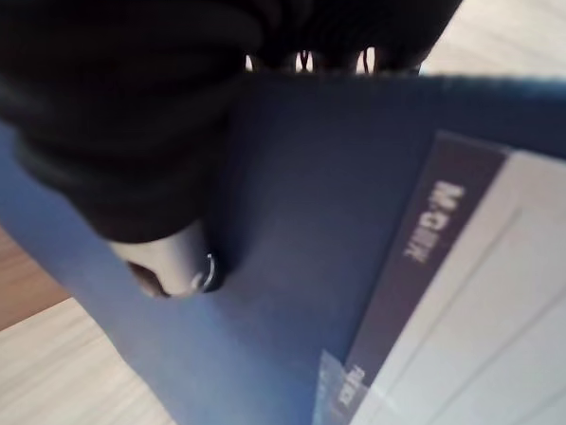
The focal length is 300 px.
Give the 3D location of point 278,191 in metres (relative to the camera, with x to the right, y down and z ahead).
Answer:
(-0.001, -0.005, 0.066)

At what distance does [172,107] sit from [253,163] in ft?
0.073

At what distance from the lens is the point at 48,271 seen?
199 mm

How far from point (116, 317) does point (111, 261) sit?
5.3cm

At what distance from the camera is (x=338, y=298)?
0.069m

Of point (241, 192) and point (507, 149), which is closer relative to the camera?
point (507, 149)

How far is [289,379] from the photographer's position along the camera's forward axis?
0.095 metres

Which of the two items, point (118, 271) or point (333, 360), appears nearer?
point (333, 360)

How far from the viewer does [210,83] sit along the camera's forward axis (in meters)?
0.051

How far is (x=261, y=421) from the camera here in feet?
0.382

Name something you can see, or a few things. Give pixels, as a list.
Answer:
- blue folder (309, 218)

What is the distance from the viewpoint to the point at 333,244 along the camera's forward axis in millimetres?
64

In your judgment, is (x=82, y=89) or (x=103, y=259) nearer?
(x=82, y=89)

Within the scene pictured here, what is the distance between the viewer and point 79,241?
0.141m

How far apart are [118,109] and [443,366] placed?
0.076m

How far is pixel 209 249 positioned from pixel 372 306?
4.6 cm

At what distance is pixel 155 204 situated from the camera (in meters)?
0.059

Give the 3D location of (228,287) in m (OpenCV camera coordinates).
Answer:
(-0.017, 0.024, 0.092)
